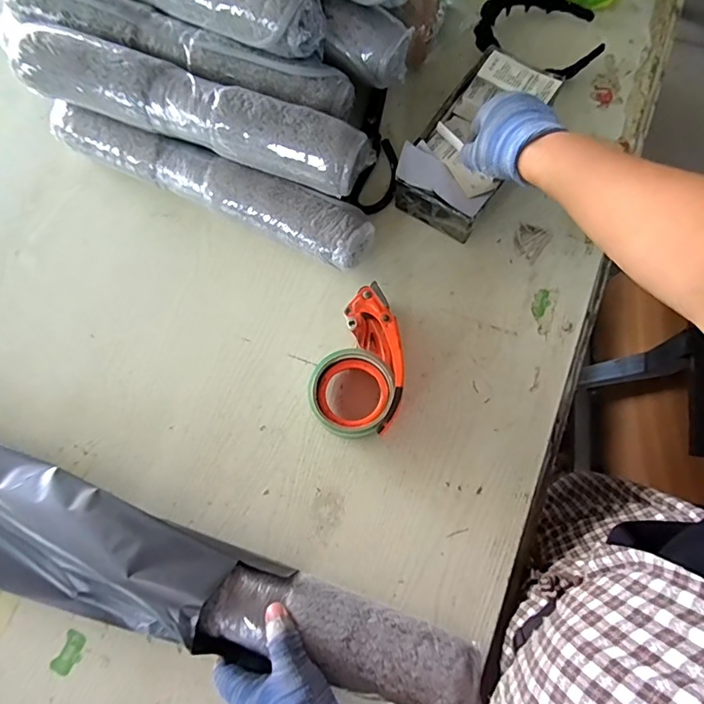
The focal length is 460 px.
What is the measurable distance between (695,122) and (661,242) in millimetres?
1743

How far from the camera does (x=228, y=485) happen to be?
0.499m

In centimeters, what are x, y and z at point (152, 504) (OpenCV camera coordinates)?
(-21.2, 16.2, 49.3)

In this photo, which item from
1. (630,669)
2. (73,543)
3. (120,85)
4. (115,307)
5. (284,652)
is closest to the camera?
(630,669)

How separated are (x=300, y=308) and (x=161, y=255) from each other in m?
0.189

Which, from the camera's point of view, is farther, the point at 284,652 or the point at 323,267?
the point at 323,267

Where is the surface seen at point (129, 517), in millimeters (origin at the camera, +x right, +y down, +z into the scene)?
(-212, 158, 443)

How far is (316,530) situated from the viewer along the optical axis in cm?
48.2

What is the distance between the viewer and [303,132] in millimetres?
465

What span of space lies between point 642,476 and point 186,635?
860 millimetres

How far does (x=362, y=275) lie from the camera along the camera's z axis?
548 millimetres

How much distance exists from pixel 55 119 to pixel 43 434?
374 millimetres

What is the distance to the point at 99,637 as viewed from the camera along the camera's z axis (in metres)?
0.465

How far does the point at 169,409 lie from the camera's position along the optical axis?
52.9cm

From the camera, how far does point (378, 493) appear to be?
493mm

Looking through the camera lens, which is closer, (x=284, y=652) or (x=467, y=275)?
(x=284, y=652)

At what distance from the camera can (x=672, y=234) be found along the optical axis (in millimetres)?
329

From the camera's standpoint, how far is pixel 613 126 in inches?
22.64

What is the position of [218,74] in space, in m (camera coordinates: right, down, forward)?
(-0.144, -0.300, 0.502)

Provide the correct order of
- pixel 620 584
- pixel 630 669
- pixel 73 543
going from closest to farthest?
pixel 630 669 < pixel 620 584 < pixel 73 543

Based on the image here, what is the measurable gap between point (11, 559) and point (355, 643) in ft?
1.170

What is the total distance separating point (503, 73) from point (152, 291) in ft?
1.593
